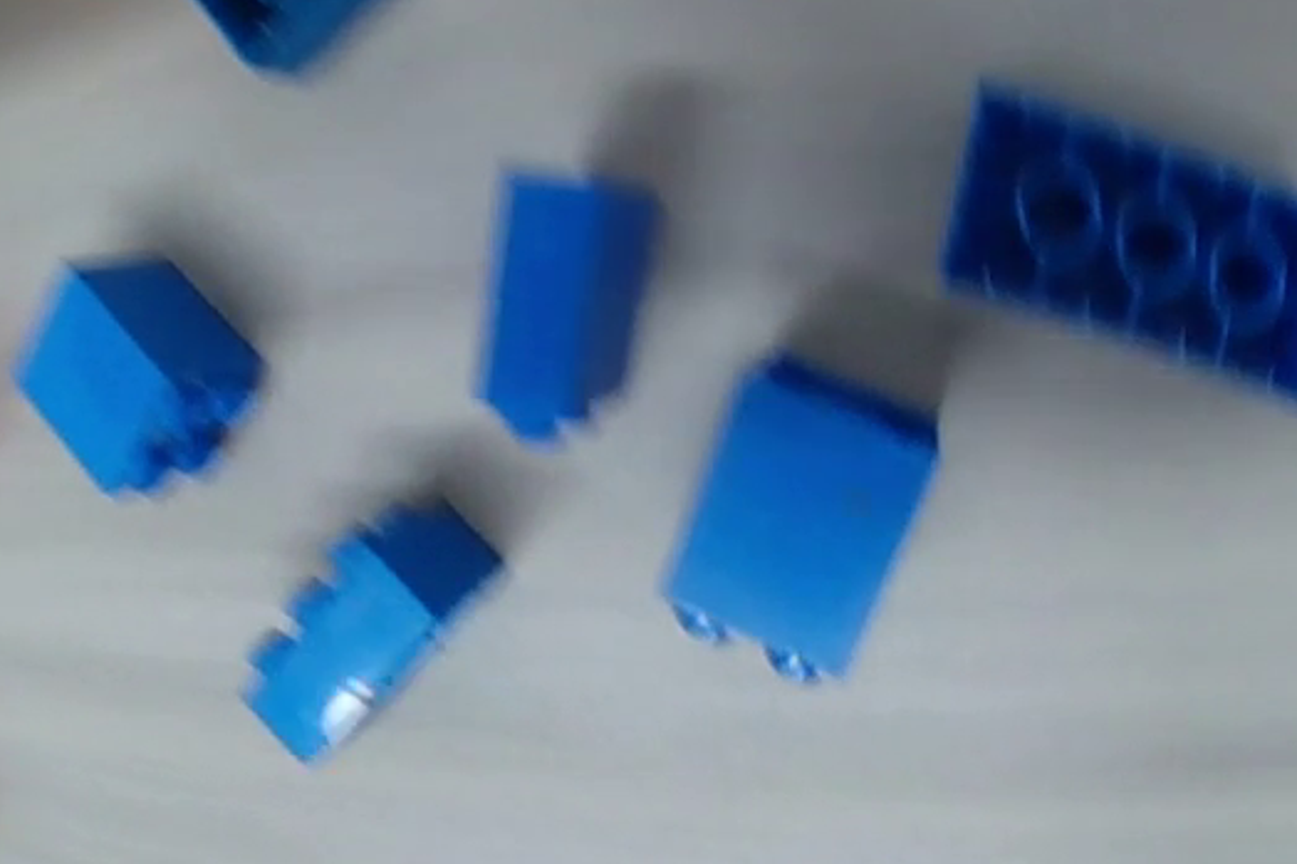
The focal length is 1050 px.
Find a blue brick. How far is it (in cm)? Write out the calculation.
Pixel: (803, 516)
Opposite edges: (704, 478), (892, 560)
Span in the image = sqrt((892 - 704)**2 + (560 - 478)**2) = 205 px
True span ~ 3.0 cm
Depth = focal length * true span / span in the image = 1050 * 3.0 / 205 = 15.4 cm
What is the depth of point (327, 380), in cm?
20.3
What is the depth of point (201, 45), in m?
0.19
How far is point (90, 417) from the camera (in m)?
0.19
